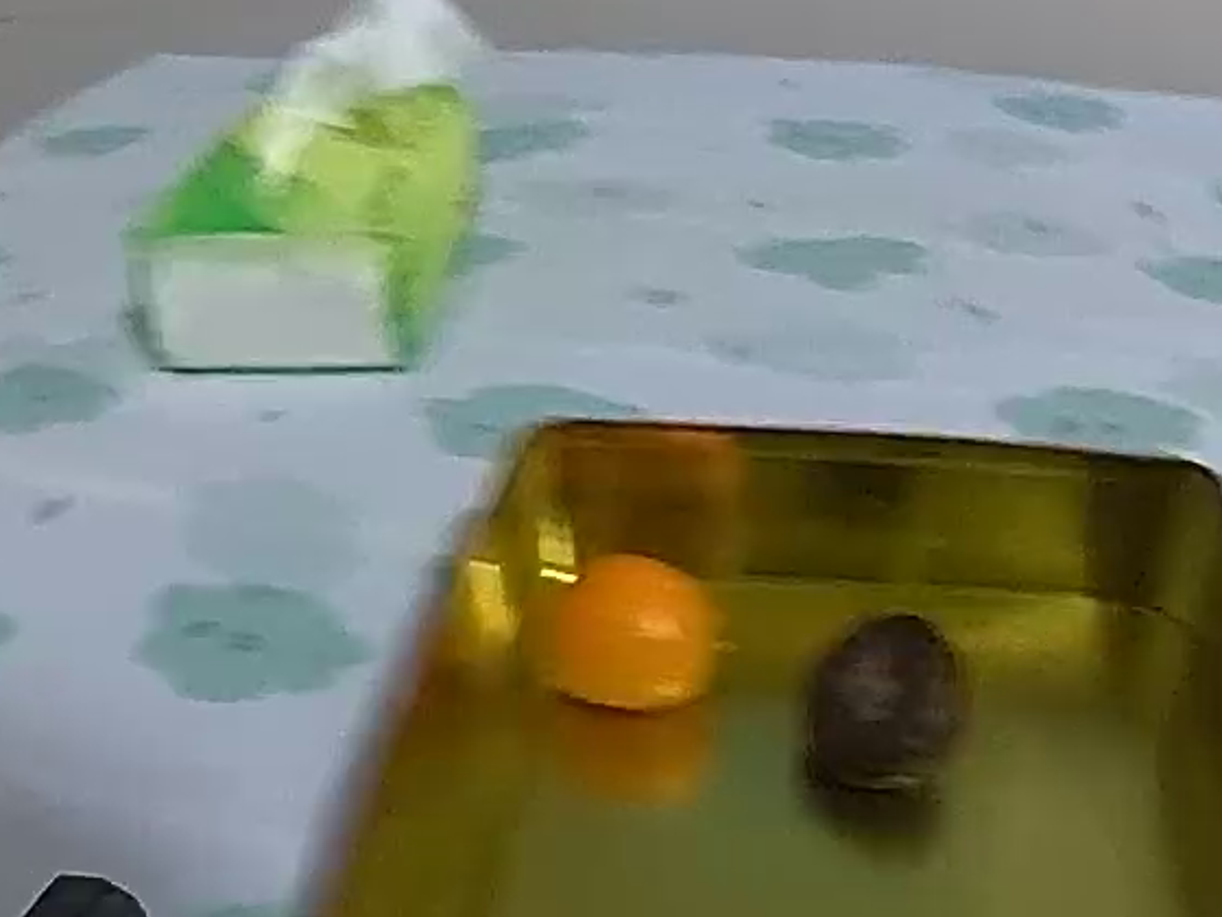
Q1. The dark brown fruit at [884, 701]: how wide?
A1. 3.6cm

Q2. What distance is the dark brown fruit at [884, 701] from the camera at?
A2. 28.6cm

